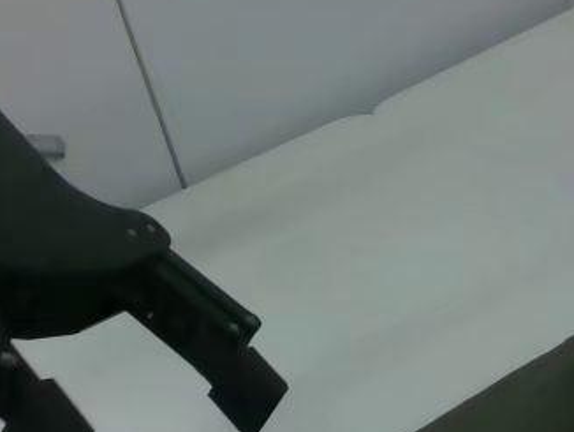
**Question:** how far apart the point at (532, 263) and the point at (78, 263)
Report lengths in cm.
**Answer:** 33.4 centimetres

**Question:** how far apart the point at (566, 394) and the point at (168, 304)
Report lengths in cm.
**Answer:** 21.9 centimetres

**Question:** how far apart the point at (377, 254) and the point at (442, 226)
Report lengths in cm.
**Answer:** 4.3 centimetres

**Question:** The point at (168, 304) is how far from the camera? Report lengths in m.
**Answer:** 0.307 metres

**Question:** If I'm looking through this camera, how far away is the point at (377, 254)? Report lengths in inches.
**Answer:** 25.1 inches

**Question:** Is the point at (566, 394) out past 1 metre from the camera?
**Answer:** No

